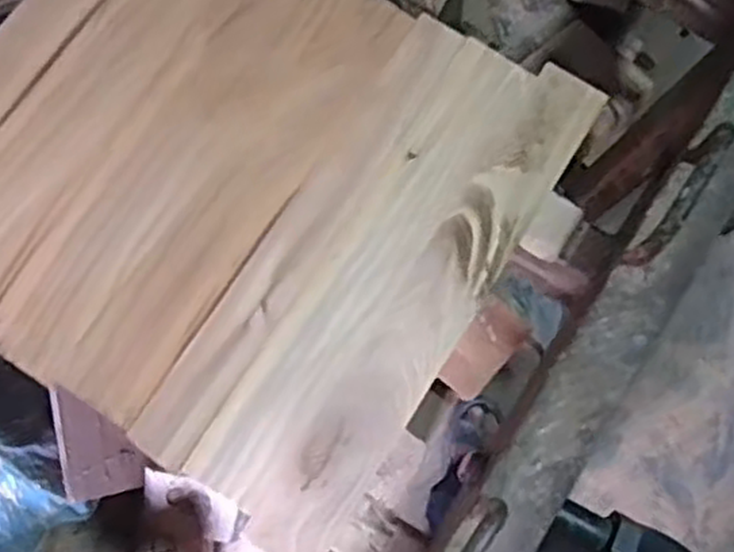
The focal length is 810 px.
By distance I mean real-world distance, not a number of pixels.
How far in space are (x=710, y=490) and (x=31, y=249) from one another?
1185mm

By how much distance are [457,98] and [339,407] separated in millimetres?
283

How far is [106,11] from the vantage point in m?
0.677

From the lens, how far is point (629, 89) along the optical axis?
4.663 feet

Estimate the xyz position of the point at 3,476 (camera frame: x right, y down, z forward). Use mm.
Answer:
(-488, 269, 1036)

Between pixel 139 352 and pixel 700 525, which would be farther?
pixel 700 525

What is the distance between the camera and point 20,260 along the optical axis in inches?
24.96

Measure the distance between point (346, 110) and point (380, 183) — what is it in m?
0.073

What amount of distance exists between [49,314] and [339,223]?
0.799ft

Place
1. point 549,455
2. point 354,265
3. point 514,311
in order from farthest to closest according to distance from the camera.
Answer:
point 514,311, point 354,265, point 549,455

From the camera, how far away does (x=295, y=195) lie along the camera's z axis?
2.126 ft

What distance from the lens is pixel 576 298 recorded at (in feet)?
2.527

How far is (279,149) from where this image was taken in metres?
0.672

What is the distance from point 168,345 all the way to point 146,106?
20.3cm

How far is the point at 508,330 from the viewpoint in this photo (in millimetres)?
1306

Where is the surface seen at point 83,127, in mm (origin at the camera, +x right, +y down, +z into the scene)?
(-238, -124, 663)

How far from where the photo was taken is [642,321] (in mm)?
629

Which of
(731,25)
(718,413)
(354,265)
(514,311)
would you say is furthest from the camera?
(718,413)

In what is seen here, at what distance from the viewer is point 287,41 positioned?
0.704m

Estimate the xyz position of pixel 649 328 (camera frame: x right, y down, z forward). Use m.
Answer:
(0.209, 0.040, 0.633)

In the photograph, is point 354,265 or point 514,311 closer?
point 354,265

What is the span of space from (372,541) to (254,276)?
0.745 ft

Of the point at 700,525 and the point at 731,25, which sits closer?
the point at 731,25
